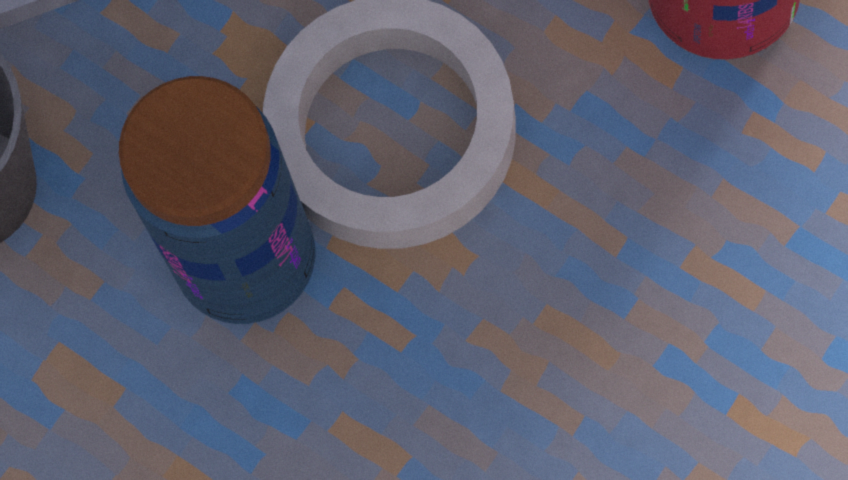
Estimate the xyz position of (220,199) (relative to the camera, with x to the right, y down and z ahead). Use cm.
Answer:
(-7.6, -1.5, 101.6)

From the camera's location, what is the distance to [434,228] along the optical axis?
1145 millimetres

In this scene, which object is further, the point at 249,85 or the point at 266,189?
the point at 249,85

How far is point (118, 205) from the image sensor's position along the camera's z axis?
117.5cm

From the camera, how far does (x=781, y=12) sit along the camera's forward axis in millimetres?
1141

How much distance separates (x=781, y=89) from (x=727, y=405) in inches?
5.56

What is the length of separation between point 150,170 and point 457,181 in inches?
6.56

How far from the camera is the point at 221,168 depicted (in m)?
1.020

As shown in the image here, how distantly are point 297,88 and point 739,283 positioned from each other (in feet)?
0.669

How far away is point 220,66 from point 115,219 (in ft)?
0.268

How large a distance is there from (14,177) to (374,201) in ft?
0.489

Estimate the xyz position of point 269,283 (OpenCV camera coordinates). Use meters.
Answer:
(-0.063, 0.018, 1.109)

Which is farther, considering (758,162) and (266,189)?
(758,162)

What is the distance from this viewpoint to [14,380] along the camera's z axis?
1155 millimetres

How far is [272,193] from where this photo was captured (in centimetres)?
103.9

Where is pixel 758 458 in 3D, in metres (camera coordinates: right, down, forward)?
(0.137, 0.090, 1.120)

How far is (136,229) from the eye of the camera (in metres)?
1.171

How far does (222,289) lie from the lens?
110.0cm

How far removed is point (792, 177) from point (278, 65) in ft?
0.732

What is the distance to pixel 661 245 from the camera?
3.776 feet
